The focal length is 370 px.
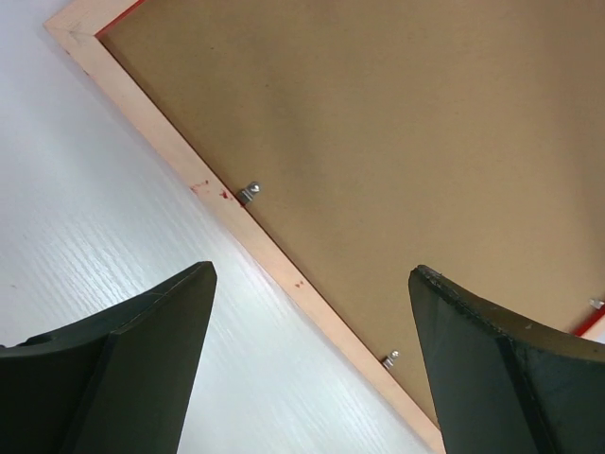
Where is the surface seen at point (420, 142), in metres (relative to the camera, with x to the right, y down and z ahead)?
(0.077, -0.058, 0.251)

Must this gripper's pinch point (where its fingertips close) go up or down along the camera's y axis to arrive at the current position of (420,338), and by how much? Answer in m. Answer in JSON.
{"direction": "down", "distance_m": 0.021}

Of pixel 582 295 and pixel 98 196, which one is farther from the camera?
pixel 582 295

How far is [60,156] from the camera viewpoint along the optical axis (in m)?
0.20

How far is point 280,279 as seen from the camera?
240 millimetres

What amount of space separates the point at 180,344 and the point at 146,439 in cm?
2.7

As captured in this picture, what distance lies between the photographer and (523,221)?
295mm

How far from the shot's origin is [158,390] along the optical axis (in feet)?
0.32

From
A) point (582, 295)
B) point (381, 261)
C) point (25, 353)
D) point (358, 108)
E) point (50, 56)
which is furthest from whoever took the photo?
point (582, 295)

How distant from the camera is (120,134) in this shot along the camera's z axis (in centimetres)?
20.3

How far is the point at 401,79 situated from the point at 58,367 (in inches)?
9.24

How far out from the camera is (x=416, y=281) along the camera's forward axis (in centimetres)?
14.0

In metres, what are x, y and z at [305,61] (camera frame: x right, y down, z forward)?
(-0.001, -0.097, 0.217)

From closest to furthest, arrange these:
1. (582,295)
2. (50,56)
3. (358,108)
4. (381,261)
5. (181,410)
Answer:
(181,410), (50,56), (358,108), (381,261), (582,295)

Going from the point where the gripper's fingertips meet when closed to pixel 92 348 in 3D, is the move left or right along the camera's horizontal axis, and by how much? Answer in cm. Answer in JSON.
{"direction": "left", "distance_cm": 4.2}

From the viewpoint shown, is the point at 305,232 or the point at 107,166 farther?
the point at 305,232

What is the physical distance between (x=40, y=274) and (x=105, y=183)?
2.59 inches

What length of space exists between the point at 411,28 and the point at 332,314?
19.4 centimetres

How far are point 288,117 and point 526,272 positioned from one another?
239mm

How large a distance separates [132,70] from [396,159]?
6.56 inches

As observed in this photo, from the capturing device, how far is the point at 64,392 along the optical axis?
6.2cm

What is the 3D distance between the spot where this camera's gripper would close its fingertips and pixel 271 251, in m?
0.09

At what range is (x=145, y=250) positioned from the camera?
0.22m

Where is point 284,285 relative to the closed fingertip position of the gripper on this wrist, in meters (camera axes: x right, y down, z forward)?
(-0.016, 0.018, 0.093)

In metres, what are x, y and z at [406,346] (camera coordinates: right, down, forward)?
(0.079, 0.095, 0.294)

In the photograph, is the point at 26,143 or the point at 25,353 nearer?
the point at 25,353

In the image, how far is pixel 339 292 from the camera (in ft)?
0.87
